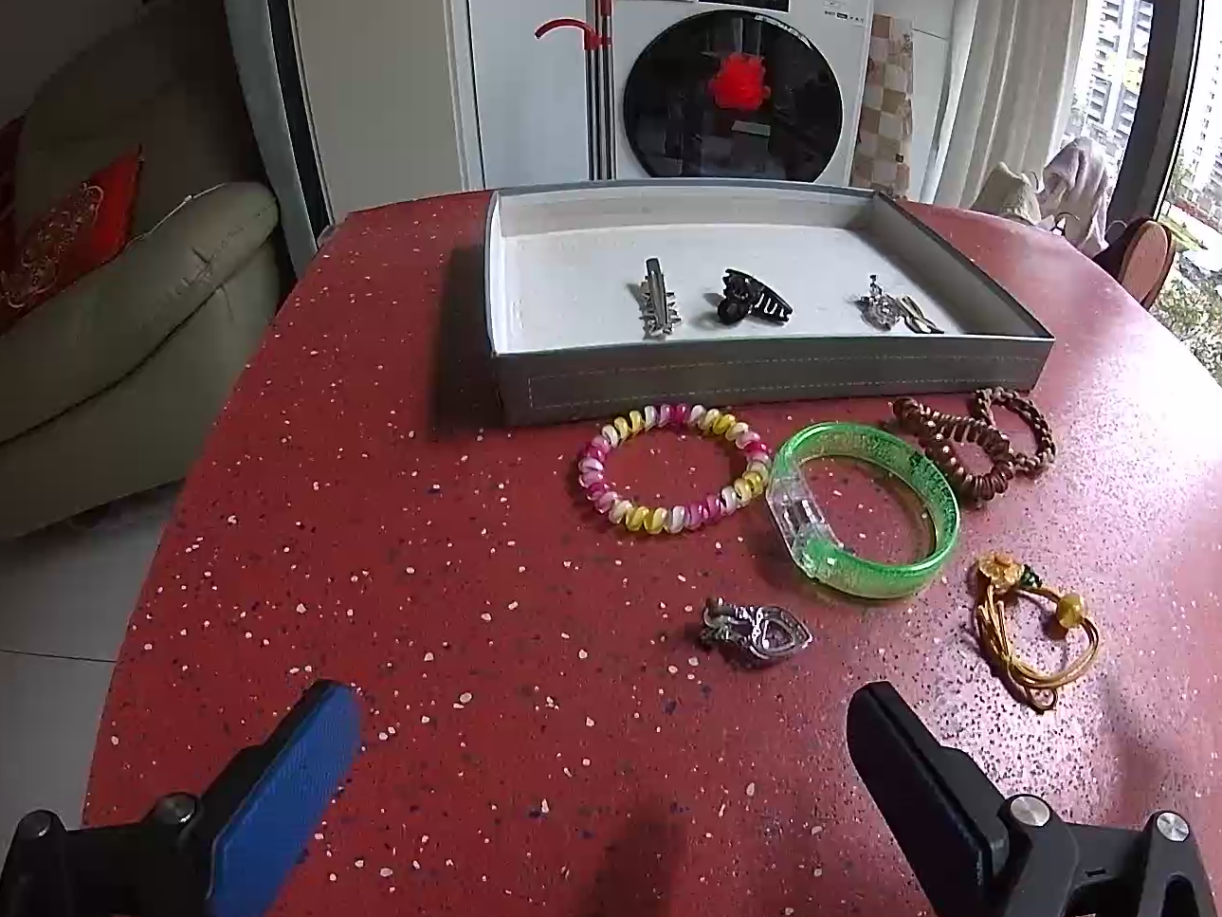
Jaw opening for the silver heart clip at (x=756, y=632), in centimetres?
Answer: 1.9 cm
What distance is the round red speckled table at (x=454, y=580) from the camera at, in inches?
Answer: 7.5 in
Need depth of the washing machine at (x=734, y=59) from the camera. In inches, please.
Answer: 36.3 in
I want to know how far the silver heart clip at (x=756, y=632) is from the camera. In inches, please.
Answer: 6.7 in
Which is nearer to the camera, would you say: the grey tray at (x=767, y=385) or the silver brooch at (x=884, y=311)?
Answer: the grey tray
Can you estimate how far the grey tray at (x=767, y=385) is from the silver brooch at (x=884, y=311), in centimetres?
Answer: 11.9 cm
